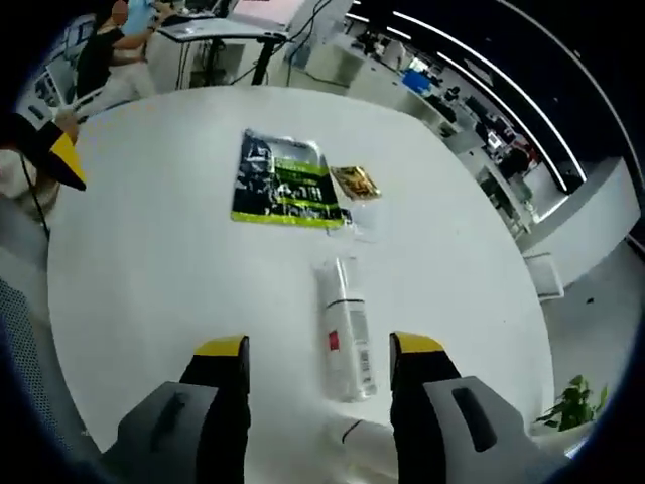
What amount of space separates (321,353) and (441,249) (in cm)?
26.2

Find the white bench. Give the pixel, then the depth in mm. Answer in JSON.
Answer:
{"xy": [151, 262], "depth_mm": 139}

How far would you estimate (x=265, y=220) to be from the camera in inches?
8.02

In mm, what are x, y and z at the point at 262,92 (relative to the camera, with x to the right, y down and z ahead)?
(-120, -322, 360)

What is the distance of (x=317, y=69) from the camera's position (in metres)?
2.51

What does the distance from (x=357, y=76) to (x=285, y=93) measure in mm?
2531

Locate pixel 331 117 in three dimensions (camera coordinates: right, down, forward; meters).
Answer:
(0.025, -0.267, 0.396)

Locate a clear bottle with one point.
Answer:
(345, 328)

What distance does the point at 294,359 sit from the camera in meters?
0.15

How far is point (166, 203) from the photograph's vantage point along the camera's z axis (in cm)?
16.9

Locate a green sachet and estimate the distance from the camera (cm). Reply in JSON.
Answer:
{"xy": [282, 182], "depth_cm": 23.7}

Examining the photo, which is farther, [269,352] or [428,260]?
[428,260]

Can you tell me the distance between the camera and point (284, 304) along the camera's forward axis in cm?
17.2

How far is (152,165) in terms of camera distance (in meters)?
0.18

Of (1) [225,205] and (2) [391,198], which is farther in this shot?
(2) [391,198]

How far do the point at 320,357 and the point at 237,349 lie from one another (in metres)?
0.09

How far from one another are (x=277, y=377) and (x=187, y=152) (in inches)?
10.23

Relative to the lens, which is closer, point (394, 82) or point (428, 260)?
point (428, 260)

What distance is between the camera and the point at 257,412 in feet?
0.38

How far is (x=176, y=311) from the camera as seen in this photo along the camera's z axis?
132 millimetres
